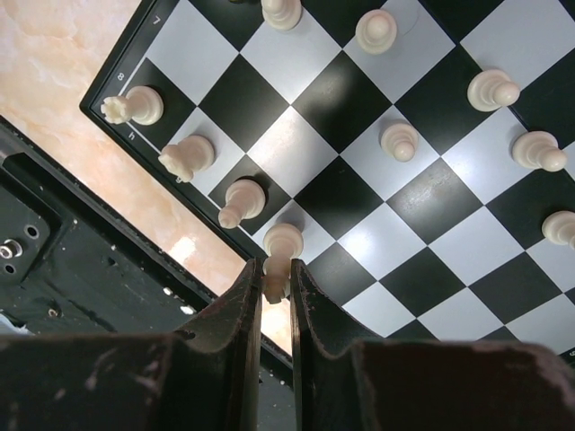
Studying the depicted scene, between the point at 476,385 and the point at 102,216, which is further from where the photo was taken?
the point at 102,216

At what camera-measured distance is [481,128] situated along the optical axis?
0.486ft

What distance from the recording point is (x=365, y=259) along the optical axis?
0.598 ft

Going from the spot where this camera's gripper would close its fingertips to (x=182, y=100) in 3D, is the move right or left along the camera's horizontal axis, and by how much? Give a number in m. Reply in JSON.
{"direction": "left", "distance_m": 0.046}

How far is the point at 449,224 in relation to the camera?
167 mm

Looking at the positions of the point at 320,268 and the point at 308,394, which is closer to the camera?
the point at 308,394

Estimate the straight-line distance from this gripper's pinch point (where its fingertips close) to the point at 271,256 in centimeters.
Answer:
1.3

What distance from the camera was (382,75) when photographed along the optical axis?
147 mm

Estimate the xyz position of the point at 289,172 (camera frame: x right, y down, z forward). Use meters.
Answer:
(0.001, -0.022, 0.171)

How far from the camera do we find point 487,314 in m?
0.18

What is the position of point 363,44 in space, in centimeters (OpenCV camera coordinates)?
(3.0, -7.0, 14.0)

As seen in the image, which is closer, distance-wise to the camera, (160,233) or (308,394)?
(308,394)

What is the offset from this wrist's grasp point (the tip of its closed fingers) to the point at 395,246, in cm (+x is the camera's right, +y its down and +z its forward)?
(5.8, -0.6, 2.7)

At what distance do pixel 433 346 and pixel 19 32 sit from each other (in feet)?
0.79

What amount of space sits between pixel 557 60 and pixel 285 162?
11.6 cm

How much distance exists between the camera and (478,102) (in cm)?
14.0

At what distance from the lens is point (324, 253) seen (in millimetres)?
185

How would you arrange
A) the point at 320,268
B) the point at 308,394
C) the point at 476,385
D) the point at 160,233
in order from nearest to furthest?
the point at 476,385 < the point at 308,394 < the point at 320,268 < the point at 160,233

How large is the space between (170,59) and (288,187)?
0.08 metres

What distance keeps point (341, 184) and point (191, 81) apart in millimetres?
85

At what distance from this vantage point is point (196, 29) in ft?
0.50

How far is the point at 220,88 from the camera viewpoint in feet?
0.53

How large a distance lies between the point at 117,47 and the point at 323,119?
102 mm

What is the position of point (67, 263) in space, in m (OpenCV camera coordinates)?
(-0.149, 0.031, 0.236)

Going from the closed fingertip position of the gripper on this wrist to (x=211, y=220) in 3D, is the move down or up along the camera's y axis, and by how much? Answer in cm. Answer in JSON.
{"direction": "up", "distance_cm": 1.9}

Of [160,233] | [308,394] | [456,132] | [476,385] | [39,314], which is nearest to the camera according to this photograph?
[476,385]

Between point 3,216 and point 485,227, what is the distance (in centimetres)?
28.0
